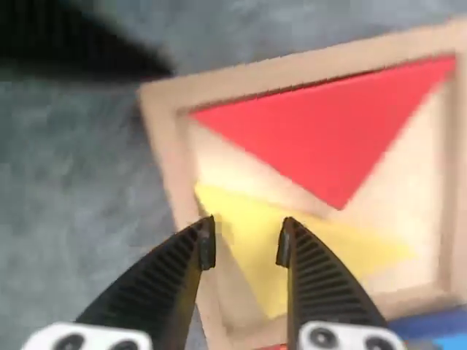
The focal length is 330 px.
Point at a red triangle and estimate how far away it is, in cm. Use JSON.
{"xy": [328, 138], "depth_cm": 12.4}
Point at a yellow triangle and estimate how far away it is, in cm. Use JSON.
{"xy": [343, 248], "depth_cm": 14.1}
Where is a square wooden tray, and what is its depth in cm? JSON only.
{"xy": [164, 146], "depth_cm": 11.9}
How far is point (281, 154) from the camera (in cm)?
12.4
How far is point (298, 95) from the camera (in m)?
0.12
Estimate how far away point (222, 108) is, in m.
0.12
